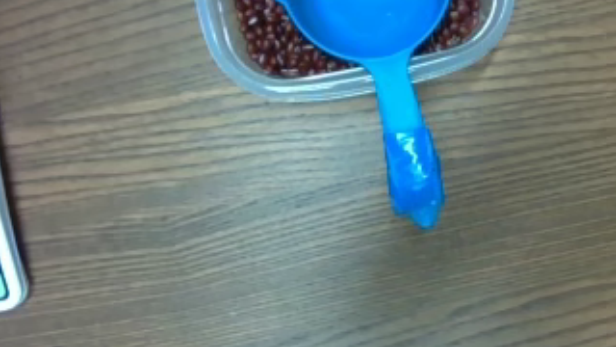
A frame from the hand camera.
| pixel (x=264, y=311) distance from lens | 16.0 in |
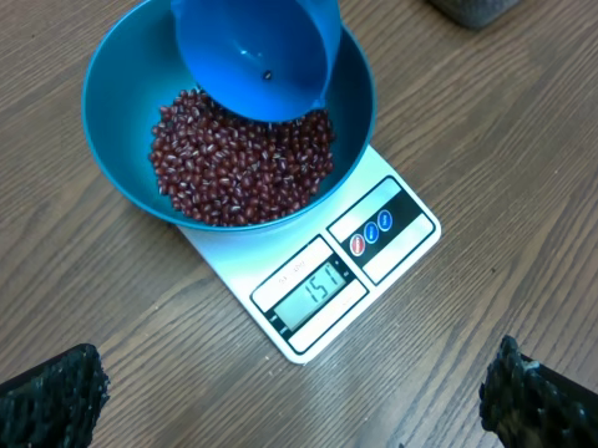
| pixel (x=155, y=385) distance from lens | 10.9 in |
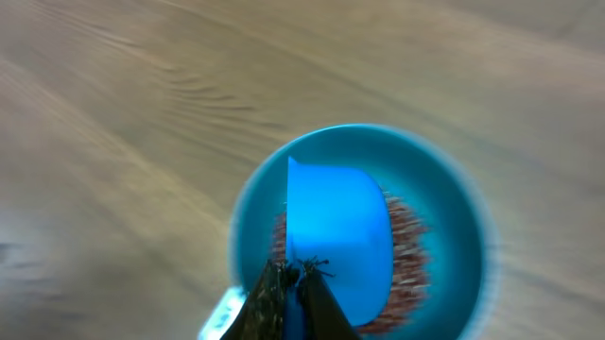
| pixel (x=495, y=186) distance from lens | 11.7 in |
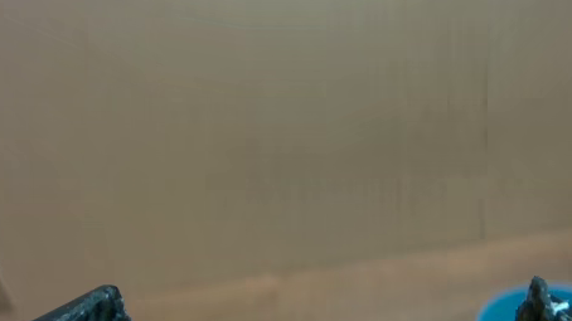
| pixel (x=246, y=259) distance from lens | 27.5 in |
